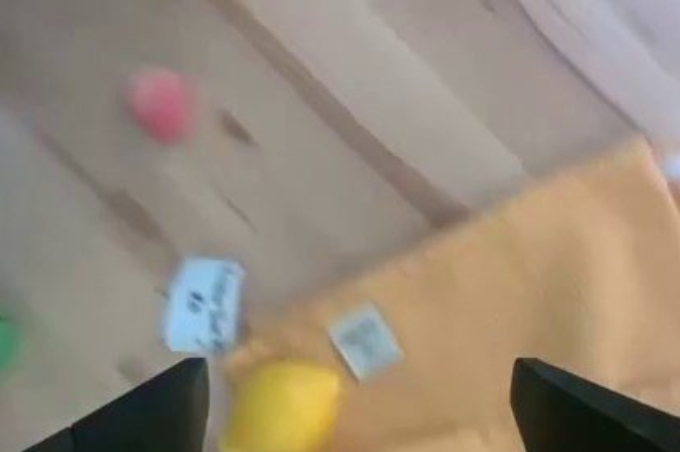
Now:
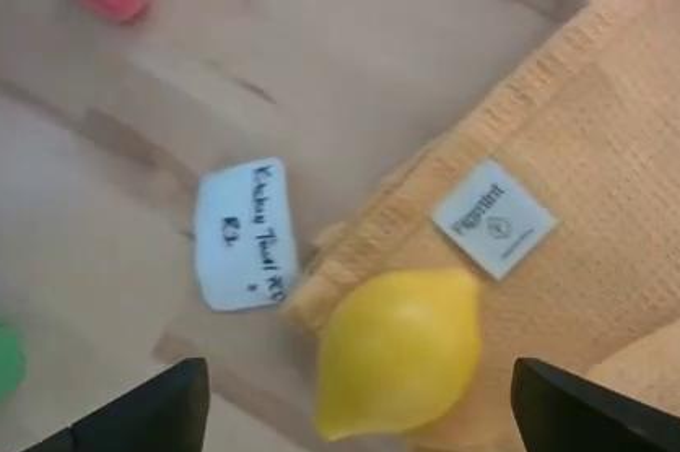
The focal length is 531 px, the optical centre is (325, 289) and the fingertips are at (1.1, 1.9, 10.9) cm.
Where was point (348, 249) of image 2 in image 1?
[271, 337]
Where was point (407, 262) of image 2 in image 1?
[306, 355]
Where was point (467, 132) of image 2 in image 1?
[362, 287]
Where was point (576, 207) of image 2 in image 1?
[418, 348]
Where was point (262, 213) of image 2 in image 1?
[219, 297]
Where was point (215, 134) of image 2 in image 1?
[201, 231]
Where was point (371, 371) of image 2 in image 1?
[263, 420]
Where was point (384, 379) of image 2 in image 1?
[271, 427]
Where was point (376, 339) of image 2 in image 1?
[272, 402]
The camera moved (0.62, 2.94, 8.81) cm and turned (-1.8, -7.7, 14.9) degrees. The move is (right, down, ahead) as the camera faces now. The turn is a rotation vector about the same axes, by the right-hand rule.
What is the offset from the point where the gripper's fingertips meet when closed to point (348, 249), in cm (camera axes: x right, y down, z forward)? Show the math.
Match in image 1: (271, 337)
Lens distortion: small
Corrected for the turn = (271, 337) rotated by (1.8, 7.7, -14.9) degrees = (354, 323)
Parallax in y = 323 − 249 = 74 px
Pixels from centre = 323 − 289 = 34 px
Depth = (focal length × move down − pixels from centre × move ahead) / parallax = (531 × 2.94 − 34 × 8.81) / 74 = (1561.14 − 299.54) / 74 = 1261.6 / 74 = 17.0 cm
Right of the camera = (x − centre x) × depth / focal length = (348 − 325) × 17.0 / 531 = 0.7 cm
Down from the camera = (y − centre y) × depth / focal length = (249 − 289) × 17.0 / 531 = -1.3 cm
From the fingertips = (right, down, depth) − fingertips = (0.7, -1.3, 17.0) − (1.1, 1.9, 10.9) = (-0.4, -3.2, 6.1) cm
Between the fingers? no
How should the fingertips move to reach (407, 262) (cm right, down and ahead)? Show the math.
Match in image 1: (306, 355)
Lens distortion: small
Corrected for the turn = (306, 355) rotated by (1.8, 7.7, -14.9) degrees = (392, 332)
Parallax in y = 332 − 262 = 70 px
Pixels from centre = 332 − 289 = 43 px
Depth = (focal length × move down − pixels from centre × move ahead) / parallax = (531 × 2.94 − 43 × 8.81) / 70 = (1561.14 − 378.83) / 70 = 1182.31 / 70 = 16.9 cm
Right of the camera = (x − centre x) × depth / focal length = (407 − 325) × 16.9 / 531 = 2.6 cm
Down from the camera = (y − centre y) × depth / focal length = (262 − 289) × 16.9 / 531 = -0.9 cm
From the fingertips = (right, down, depth) − fingertips = (2.6, -0.9, 16.9) − (1.1, 1.9, 10.9) = (1.5, -2.8, 6.0) cm
Between the fingers? no
